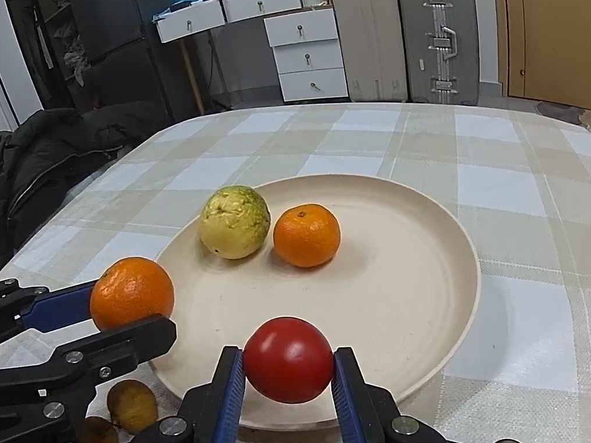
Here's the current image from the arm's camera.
A gripper closing on the red tomato at (287, 362) needs an opening of about 0.031 m.
Relative to the camera, the cream plate at (397, 296) sits at a depth of 0.201 m.
